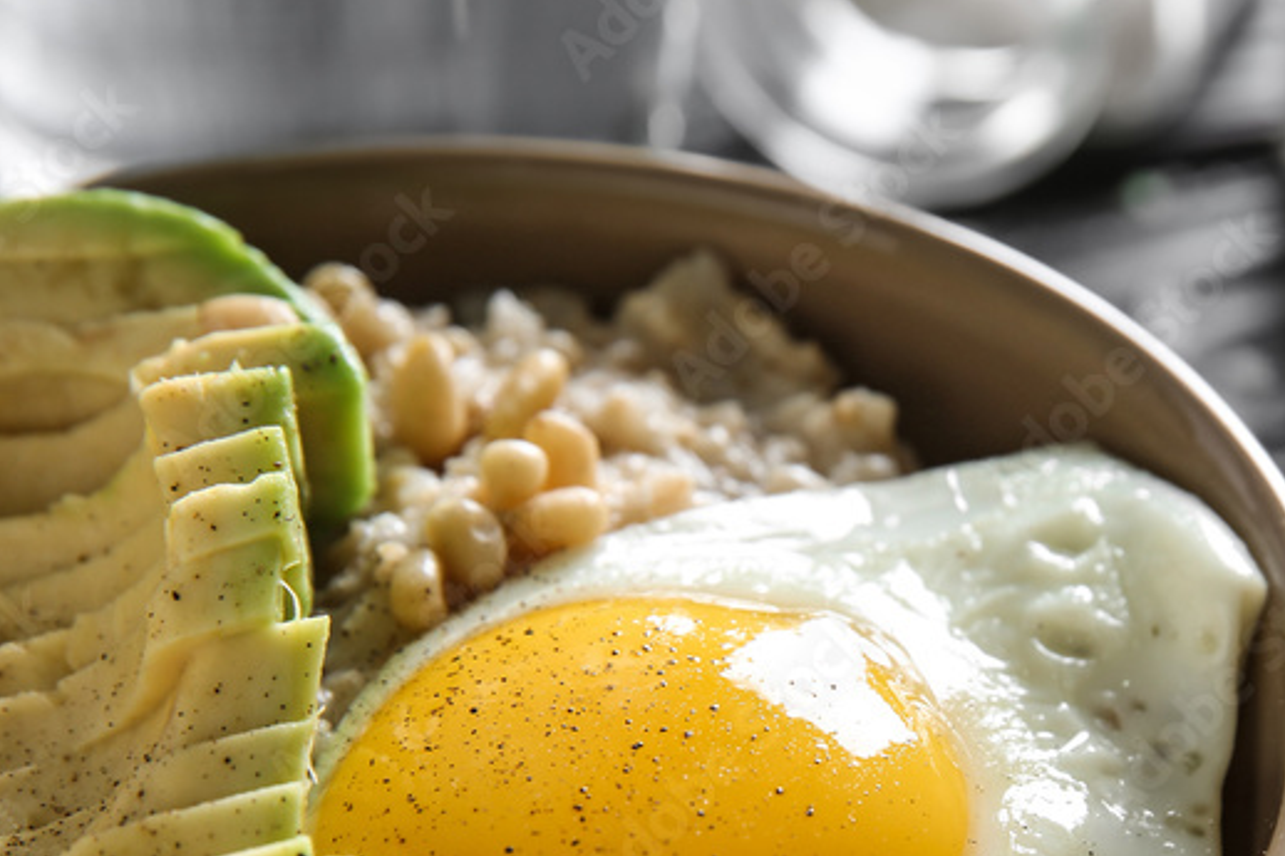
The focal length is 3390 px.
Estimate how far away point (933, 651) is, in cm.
26.7
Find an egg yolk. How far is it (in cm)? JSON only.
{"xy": [656, 800], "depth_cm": 25.1}
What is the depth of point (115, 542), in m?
0.254
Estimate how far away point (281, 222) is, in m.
0.293
